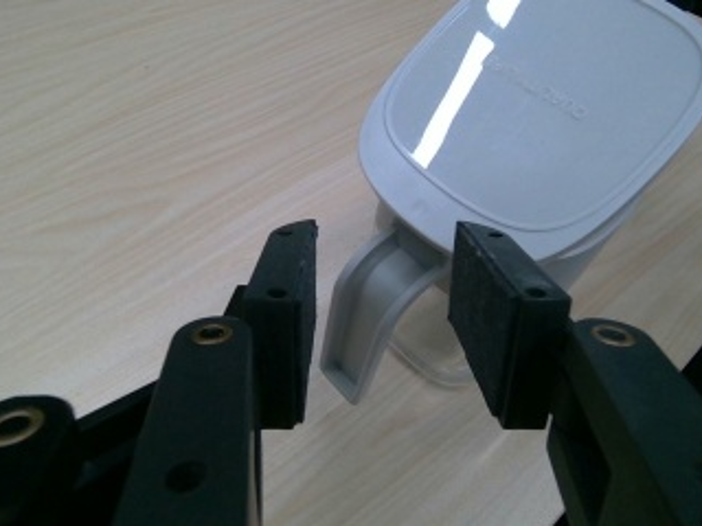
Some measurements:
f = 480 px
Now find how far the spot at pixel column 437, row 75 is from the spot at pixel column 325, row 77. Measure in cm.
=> The 3D distance between the spot at pixel column 325, row 77 and the spot at pixel column 437, row 75 comes to 21.2 centimeters.
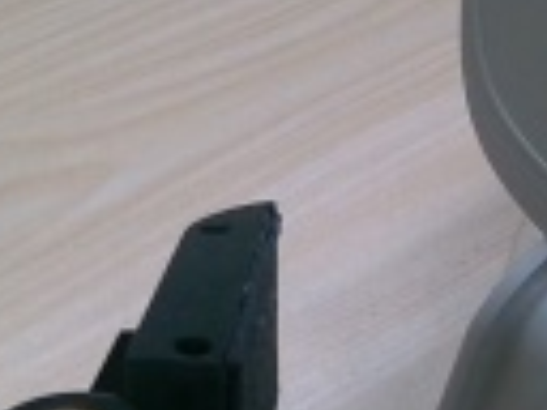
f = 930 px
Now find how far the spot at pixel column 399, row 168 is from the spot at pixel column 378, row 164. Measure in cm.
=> The 3D distance between the spot at pixel column 378, row 164 and the spot at pixel column 399, row 168 comes to 0.7 centimeters.
